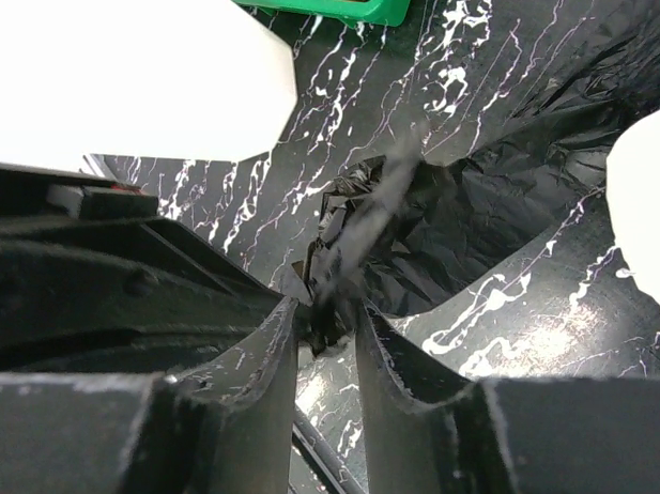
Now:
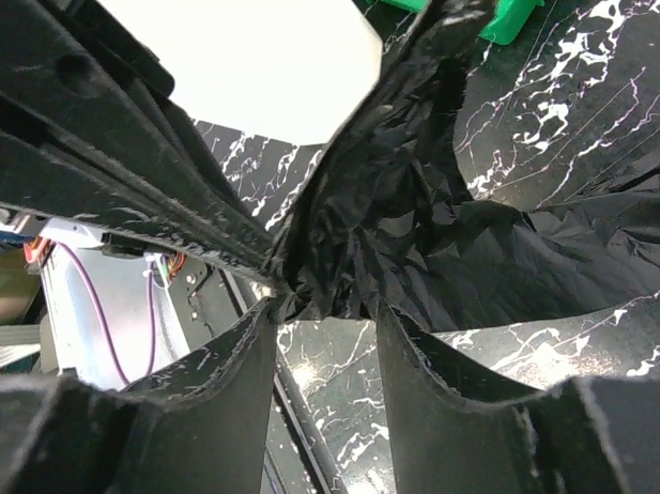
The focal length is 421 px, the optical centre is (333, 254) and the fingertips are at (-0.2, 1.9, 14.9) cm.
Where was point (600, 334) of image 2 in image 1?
[540, 267]
